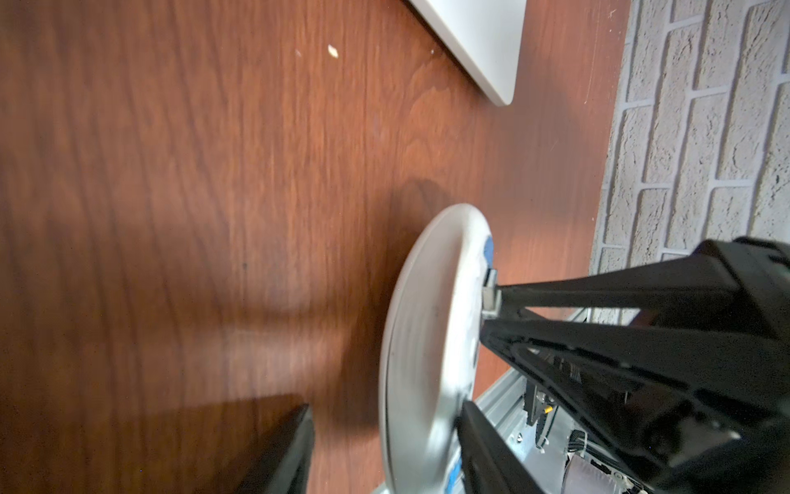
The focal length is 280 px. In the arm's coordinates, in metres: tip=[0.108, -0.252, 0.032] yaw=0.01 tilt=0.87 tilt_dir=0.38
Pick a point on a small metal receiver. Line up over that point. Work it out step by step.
Small metal receiver: at (491, 294)
Going straight down, the gripper lands at: (389, 411)
Gap right in the picture ≈ 0.050 m
Gap up in the picture ≈ 0.029 m
Picture right, in the arm's axes = (cos(yaw), sin(yaw)) = (cos(0.01), sin(0.01)) = (1.000, 0.010)
Picture up, in the arm's axes = (-sin(yaw), cos(yaw)) = (-0.010, 1.000)
Move = gap right × picture right + gap up × picture up = 0.050 × (1.000, 0.010) + 0.029 × (-0.010, 1.000) = (0.050, 0.030) m
Target = tip + move = (0.108, -0.252) + (0.050, 0.030) = (0.158, -0.222) m
Distance to move = √(0.050² + 0.030²) = 0.058 m
Lined up before moving (within 0.02 m)? 0.058 ≥ 0.02, so no
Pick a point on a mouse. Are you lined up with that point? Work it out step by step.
Mouse: at (423, 342)
Going straight down, the gripper lands at: (389, 411)
Gap right in the picture ≈ 0.007 m
Gap up in the picture ≈ 0.024 m
Picture right, in the arm's axes = (cos(yaw), sin(yaw)) = (cos(0.01), sin(0.01)) = (1.000, 0.010)
Picture up, in the arm's axes = (-sin(yaw), cos(yaw)) = (-0.010, 1.000)
Move = gap right × picture right + gap up × picture up = 0.007 × (1.000, 0.010) + 0.024 × (-0.010, 1.000) = (0.007, 0.024) m
Target = tip + move = (0.108, -0.252) + (0.007, 0.024) = (0.115, -0.228) m
Distance to move = √(0.007² + 0.024²) = 0.025 m
Lined up (within 0.02 m)? 0.025 ≥ 0.02, so no
